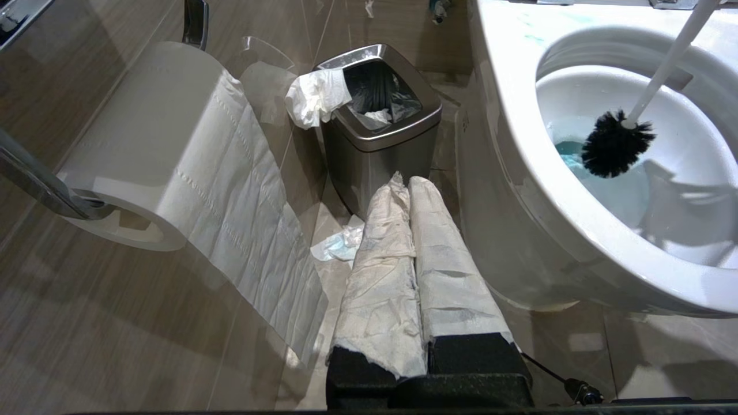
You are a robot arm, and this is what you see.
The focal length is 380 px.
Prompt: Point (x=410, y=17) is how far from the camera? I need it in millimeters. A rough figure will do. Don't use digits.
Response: nine hundred eighty-six millimetres

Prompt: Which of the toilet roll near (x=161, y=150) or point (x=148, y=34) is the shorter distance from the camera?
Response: the toilet roll near (x=161, y=150)

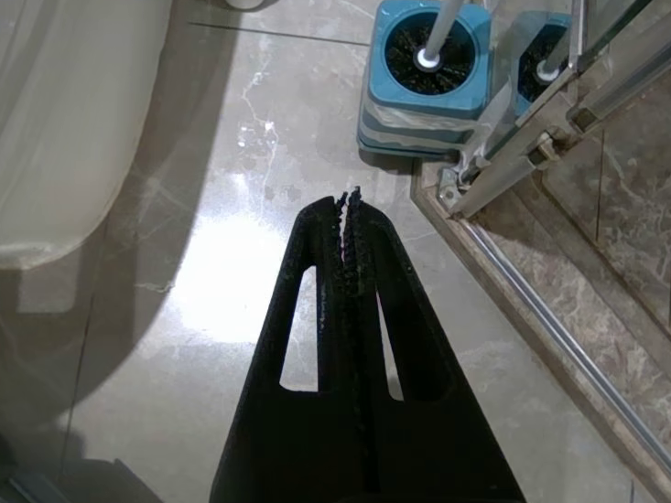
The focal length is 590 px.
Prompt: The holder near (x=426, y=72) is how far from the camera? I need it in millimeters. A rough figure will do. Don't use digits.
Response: five hundred twenty-three millimetres

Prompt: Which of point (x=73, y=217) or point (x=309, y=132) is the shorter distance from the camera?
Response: point (x=73, y=217)

